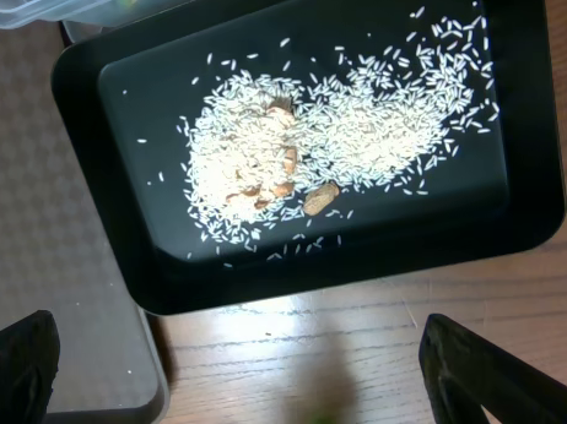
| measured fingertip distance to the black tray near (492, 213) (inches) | 9 |
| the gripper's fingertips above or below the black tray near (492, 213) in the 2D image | below |
